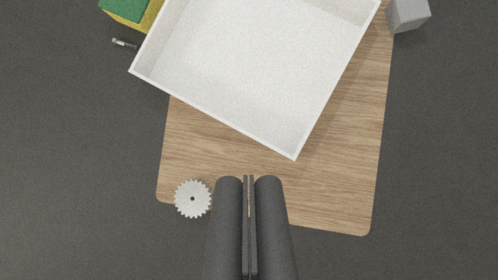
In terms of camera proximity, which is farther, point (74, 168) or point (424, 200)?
point (74, 168)

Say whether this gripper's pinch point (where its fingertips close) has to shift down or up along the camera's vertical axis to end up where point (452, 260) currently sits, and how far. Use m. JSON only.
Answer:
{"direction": "down", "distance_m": 0.125}

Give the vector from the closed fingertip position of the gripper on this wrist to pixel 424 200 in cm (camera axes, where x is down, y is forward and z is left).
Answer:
(5.4, 21.8, -21.5)

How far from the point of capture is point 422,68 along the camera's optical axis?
0.333 m

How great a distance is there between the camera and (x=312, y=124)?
0.306 m

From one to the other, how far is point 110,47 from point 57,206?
0.794 feet

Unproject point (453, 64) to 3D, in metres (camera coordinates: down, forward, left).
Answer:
(-0.093, 0.329, -0.252)

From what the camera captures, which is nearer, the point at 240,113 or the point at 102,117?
the point at 240,113

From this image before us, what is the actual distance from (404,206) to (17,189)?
1.761 ft

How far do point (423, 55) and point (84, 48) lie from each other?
1.523 ft

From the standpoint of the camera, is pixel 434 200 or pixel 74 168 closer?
pixel 434 200

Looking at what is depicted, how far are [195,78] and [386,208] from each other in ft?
0.986

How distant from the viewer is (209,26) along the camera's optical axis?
0.365 meters

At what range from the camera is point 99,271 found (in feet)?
1.218

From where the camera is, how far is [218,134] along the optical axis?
1.179ft

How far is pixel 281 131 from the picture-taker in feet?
1.137

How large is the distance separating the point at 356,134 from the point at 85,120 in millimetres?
375

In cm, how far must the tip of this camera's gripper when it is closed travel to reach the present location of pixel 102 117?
34.9

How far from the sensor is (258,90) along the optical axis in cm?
35.3

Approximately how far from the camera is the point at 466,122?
32.4 cm

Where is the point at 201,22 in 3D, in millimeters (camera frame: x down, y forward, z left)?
(-162, 366, 66)

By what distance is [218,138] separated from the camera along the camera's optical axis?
1.178ft

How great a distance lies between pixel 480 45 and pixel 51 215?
614mm

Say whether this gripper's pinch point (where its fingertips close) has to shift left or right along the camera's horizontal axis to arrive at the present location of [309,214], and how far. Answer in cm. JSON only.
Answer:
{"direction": "right", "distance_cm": 7.7}

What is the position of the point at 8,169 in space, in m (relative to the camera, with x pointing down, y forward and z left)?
(0.045, 0.395, 0.358)
